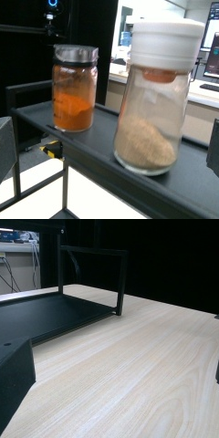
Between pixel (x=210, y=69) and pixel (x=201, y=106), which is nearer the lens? That's pixel (x=201, y=106).
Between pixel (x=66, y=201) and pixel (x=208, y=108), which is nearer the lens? That's pixel (x=66, y=201).
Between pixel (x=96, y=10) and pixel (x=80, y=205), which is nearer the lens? That's pixel (x=80, y=205).
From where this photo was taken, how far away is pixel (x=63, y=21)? 1.34 m.
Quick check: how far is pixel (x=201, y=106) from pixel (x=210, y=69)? About 0.55 m apart.
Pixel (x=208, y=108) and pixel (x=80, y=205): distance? It comes to 1.20 m.
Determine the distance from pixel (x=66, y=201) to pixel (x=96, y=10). Approximately 1.20 m.
